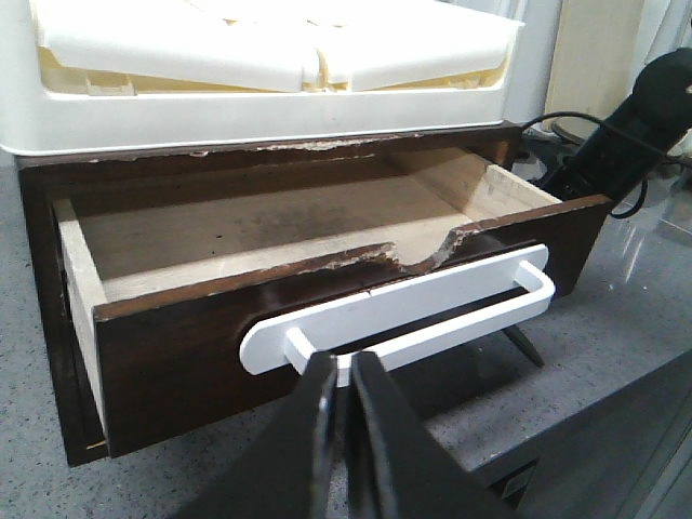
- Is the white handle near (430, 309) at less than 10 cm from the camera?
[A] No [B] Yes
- A
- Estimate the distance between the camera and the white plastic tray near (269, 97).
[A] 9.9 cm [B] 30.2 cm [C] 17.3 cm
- B
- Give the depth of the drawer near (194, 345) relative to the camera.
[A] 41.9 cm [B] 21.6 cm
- B
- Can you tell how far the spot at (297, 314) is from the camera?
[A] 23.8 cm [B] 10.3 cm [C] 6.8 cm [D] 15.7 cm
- A
